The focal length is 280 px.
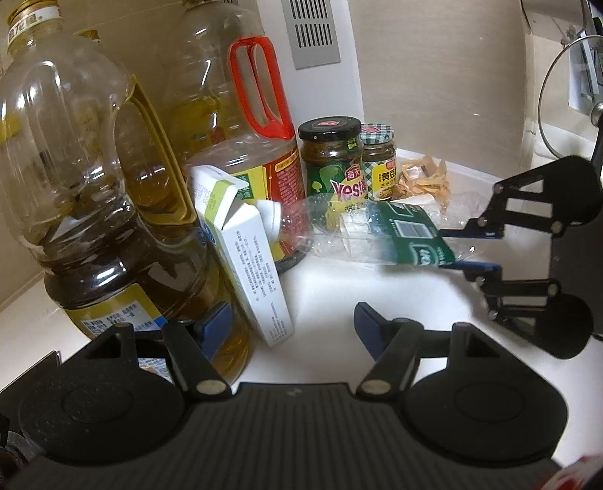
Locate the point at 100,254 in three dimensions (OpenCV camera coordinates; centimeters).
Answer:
(-8.6, 0.6, 10.5)

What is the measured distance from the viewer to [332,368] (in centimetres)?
19.4

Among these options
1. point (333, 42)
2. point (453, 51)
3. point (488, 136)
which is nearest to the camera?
point (453, 51)

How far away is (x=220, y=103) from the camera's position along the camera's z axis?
18.8 cm

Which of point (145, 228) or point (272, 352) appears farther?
point (272, 352)

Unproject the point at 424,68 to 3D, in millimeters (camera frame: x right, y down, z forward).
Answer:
(151, -200, 259)

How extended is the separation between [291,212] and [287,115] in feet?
0.28

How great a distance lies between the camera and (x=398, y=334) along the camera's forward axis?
88mm

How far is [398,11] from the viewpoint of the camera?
9.16 inches

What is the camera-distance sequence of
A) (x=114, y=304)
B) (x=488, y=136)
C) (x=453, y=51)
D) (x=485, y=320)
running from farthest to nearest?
(x=488, y=136), (x=453, y=51), (x=485, y=320), (x=114, y=304)

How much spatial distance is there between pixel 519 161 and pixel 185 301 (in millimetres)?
337

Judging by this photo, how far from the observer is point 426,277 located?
244mm

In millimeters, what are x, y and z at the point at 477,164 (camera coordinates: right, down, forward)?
(214, -89, 273)

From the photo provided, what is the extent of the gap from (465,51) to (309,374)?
344mm

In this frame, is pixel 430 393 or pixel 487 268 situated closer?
pixel 430 393

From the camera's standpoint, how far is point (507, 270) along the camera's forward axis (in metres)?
0.22

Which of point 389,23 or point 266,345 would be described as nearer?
point 266,345

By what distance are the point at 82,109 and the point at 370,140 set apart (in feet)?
0.90

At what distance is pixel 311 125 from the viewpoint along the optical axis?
271 millimetres

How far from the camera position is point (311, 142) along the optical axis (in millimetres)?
260

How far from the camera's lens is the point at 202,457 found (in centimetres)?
3.9

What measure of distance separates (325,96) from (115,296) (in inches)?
12.17

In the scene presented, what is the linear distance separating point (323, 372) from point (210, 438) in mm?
165
